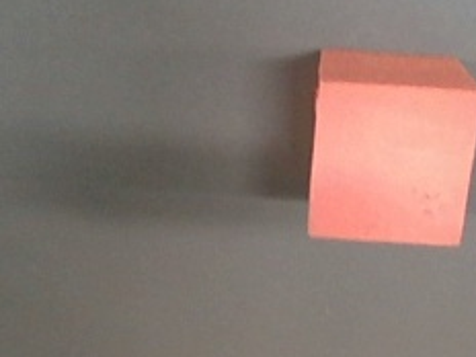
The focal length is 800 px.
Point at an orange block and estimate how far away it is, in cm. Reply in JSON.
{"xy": [397, 115], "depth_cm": 28.8}
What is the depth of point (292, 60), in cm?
34.1
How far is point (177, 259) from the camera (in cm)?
38.0
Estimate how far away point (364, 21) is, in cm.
33.5
